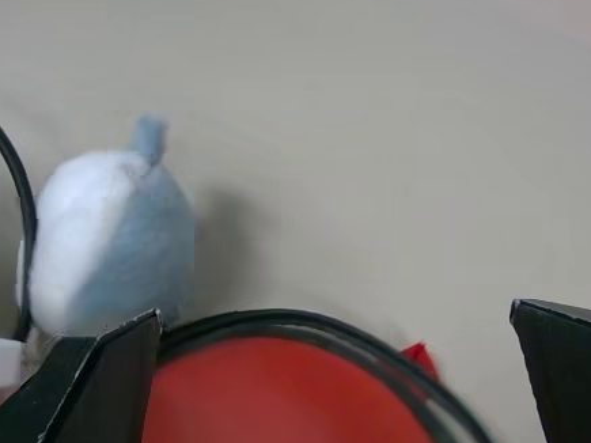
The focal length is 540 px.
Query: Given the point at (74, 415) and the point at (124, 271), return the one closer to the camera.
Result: point at (74, 415)
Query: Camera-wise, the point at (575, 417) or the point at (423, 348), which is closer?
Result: point at (575, 417)
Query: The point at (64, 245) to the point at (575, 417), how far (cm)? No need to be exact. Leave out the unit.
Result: 18
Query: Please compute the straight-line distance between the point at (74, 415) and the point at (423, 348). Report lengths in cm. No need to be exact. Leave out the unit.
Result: 21
